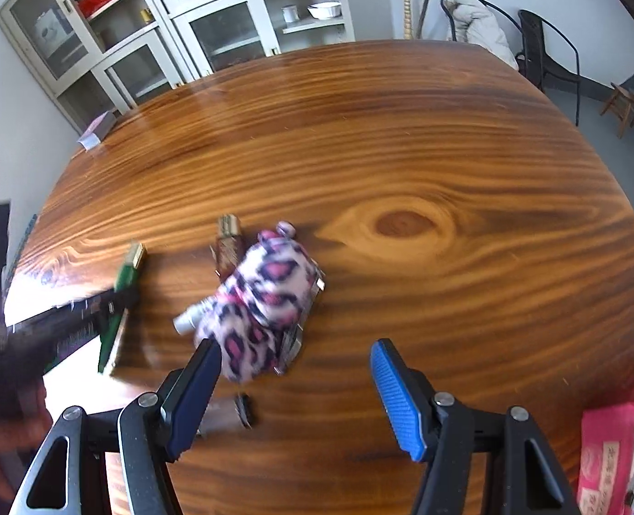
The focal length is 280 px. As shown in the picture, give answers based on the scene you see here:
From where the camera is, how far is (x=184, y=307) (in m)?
0.198

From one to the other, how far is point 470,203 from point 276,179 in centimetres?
17.1

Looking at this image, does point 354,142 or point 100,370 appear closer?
point 100,370

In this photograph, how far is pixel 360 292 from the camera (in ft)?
0.598

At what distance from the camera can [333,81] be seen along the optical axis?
337 millimetres

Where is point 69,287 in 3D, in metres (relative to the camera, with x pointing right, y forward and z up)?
(-0.295, 0.238, -0.032)

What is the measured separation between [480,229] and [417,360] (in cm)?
11.1

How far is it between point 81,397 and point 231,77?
20.83 inches

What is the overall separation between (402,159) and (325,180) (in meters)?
0.075

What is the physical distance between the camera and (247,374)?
0.142 m

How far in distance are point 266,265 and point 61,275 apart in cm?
32.3

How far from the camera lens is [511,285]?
6.49 inches

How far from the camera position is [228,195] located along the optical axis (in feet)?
0.820

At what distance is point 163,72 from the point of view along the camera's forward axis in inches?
41.62

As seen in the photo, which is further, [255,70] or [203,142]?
[255,70]

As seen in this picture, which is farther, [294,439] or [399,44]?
[399,44]

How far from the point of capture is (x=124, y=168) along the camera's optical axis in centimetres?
33.3

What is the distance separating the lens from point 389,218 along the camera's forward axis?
0.208 metres

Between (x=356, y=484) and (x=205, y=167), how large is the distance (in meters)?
0.317

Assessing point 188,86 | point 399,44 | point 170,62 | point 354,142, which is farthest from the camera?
point 170,62

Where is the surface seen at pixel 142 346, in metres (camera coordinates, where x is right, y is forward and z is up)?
(-0.139, 0.187, -0.071)

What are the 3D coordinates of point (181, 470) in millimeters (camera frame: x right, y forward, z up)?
(-90, 134, -145)

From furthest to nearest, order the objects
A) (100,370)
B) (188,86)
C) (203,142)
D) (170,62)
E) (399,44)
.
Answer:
(170,62) → (188,86) → (399,44) → (203,142) → (100,370)
